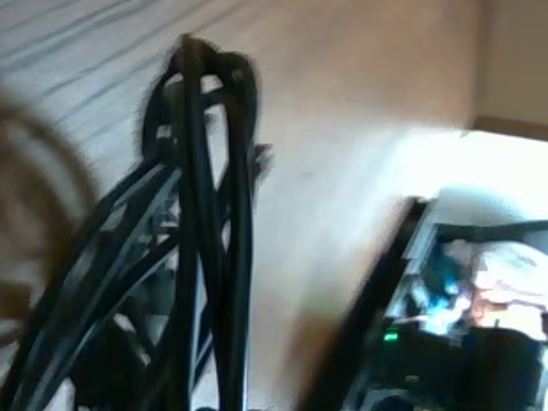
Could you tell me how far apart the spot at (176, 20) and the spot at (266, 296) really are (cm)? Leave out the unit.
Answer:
18.0
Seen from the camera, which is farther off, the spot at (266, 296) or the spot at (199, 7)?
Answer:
spot at (266, 296)
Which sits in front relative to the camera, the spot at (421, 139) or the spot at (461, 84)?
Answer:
spot at (421, 139)
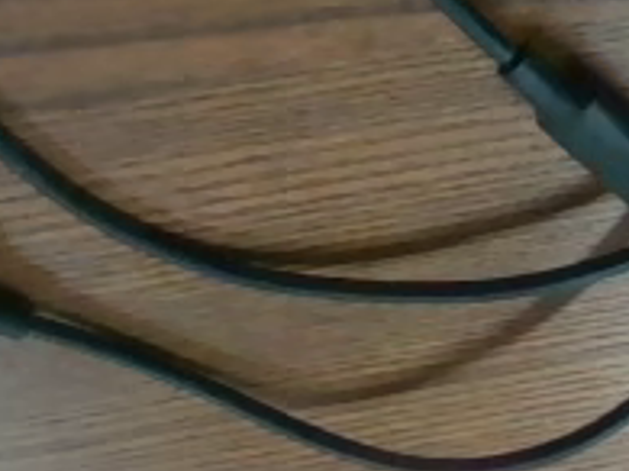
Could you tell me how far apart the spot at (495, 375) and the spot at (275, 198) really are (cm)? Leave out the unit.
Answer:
5.6
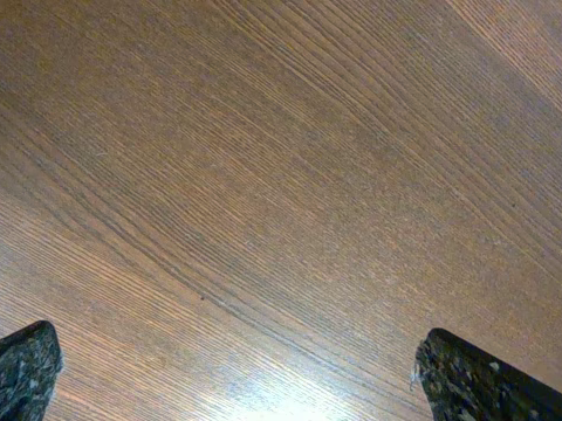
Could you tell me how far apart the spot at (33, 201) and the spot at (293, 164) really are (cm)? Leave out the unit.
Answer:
17.2
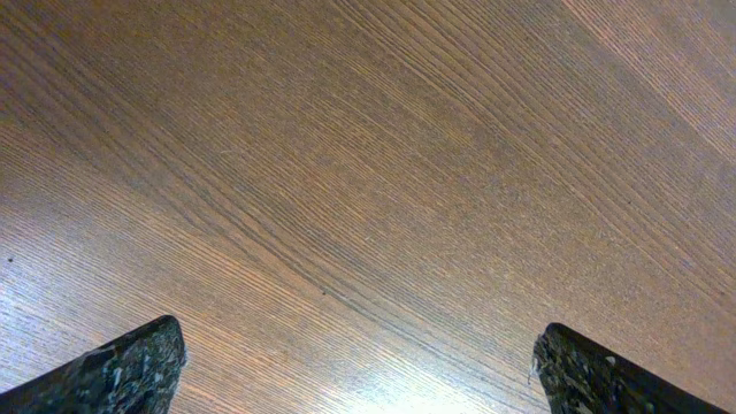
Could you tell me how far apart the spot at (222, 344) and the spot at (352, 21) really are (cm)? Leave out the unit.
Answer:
23.8
